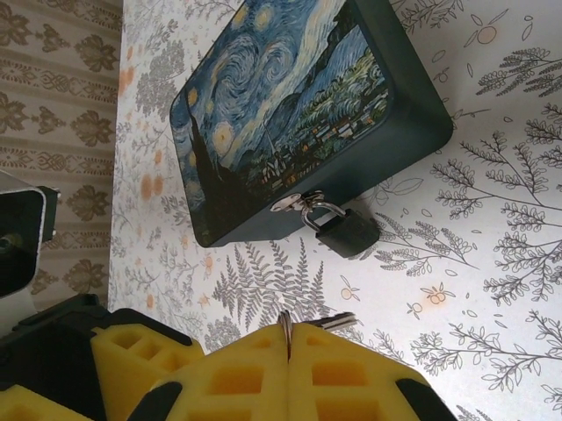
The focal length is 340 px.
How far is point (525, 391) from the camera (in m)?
0.168
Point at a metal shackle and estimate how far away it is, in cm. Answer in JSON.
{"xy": [319, 203], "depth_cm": 21.0}
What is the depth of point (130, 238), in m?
0.542
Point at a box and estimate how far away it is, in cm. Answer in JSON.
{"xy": [311, 96], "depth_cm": 17.3}
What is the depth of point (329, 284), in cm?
25.6
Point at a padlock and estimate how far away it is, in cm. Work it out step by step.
Location: (348, 234)
Edge pixels: (303, 209), (370, 246)
Span in pixels = √((370 - 303)² + (246 - 209)²) = 77 px
Actual span ≈ 5.1 cm
Distance from the camera = focal length · actual span / span in pixels = 340 · 5.1 / 77 = 22.5 cm
